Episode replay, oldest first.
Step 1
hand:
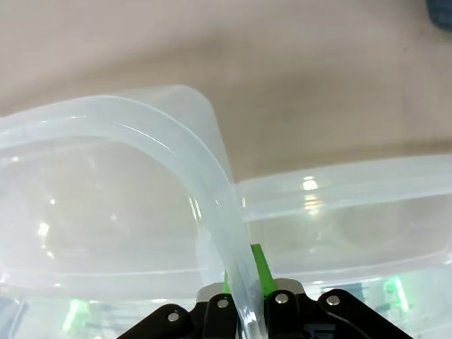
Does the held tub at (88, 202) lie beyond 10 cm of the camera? Yes.
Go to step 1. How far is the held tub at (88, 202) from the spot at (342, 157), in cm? About 27.4 cm.
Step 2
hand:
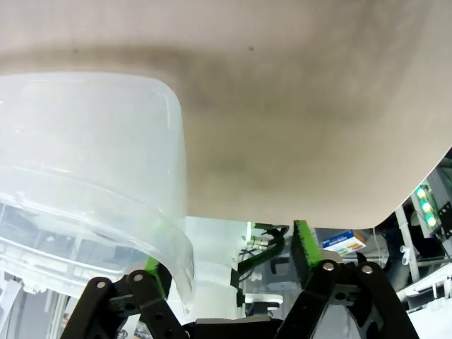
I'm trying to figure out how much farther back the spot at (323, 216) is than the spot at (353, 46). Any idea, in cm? About 14.0 cm.
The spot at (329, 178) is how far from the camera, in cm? About 20.4 cm.
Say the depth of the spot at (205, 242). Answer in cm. About 33.9 cm.
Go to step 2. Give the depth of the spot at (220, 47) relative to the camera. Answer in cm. About 12.4 cm.
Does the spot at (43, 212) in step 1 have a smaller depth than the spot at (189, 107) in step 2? No.
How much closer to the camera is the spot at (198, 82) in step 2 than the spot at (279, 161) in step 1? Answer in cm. 17.8 cm.
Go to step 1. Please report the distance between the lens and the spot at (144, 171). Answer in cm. About 31.5 cm.
